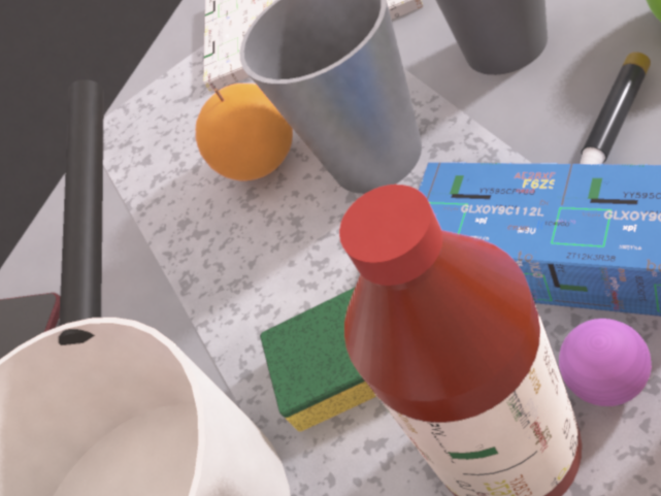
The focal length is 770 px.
measured depth of the bottle at (457, 354) (mm): 253
Euclidean distance the box at (592, 229) to the bottle at (457, 354) (mm): 155
viewer distance to the box at (592, 229) (mm): 375
the marker at (616, 108) distance to camera (mm): 448
sensor-to-ball at (604, 362) distance (mm): 338
